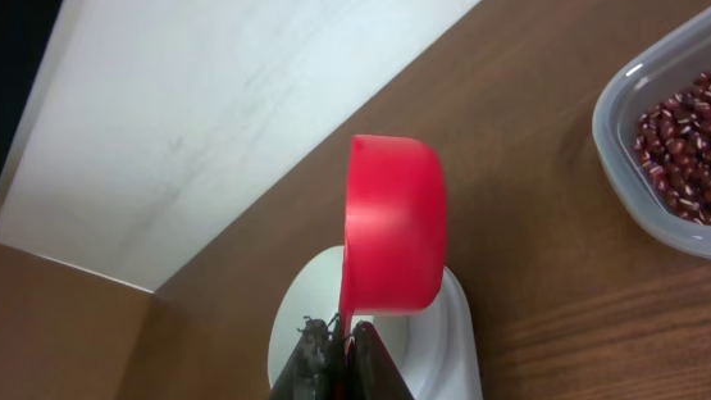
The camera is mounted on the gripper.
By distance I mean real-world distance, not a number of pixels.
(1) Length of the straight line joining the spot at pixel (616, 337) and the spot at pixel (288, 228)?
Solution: A straight line from the spot at pixel (616, 337) to the spot at pixel (288, 228) would be 45.2 cm long.
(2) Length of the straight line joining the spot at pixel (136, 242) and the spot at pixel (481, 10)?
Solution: A straight line from the spot at pixel (136, 242) to the spot at pixel (481, 10) would be 80.2 cm long.
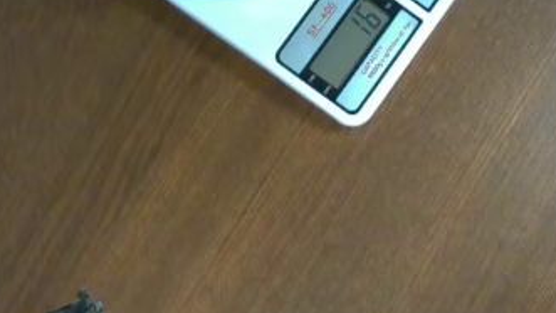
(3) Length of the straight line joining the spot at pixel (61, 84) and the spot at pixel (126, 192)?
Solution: A straight line from the spot at pixel (61, 84) to the spot at pixel (126, 192) would be 7.6 cm long.
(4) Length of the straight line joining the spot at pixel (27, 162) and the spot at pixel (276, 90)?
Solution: A straight line from the spot at pixel (27, 162) to the spot at pixel (276, 90) would be 15.1 cm long.
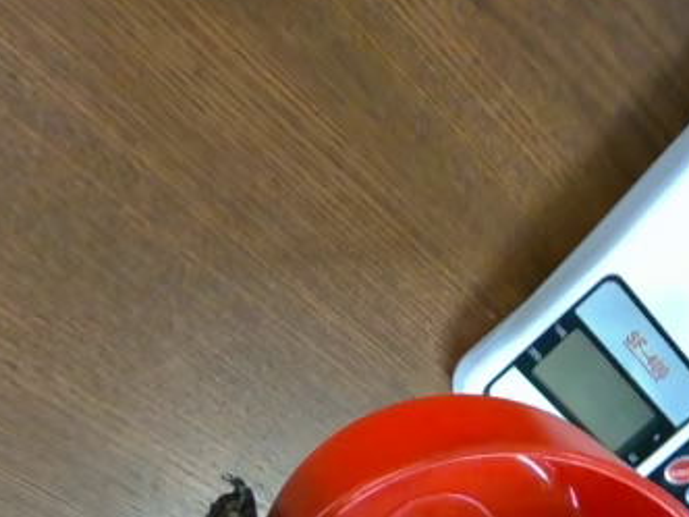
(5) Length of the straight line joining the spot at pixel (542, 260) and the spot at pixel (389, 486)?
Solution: A straight line from the spot at pixel (542, 260) to the spot at pixel (389, 486) would be 14.7 cm long.
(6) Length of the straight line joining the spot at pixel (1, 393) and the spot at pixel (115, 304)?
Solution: A straight line from the spot at pixel (1, 393) to the spot at pixel (115, 304) would be 4.1 cm long.
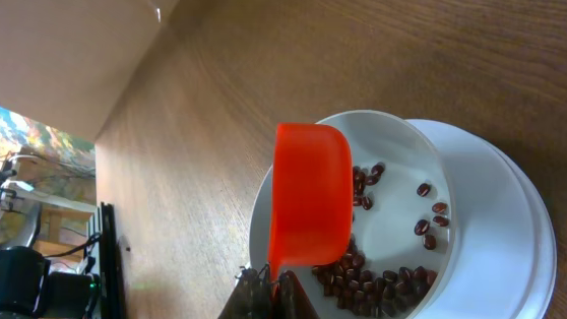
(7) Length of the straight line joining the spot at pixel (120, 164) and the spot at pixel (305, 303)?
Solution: A straight line from the spot at pixel (120, 164) to the spot at pixel (305, 303) would be 70.9 cm long.
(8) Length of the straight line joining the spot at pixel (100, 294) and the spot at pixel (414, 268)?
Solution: A straight line from the spot at pixel (100, 294) to the spot at pixel (414, 268) would be 46.2 cm long.
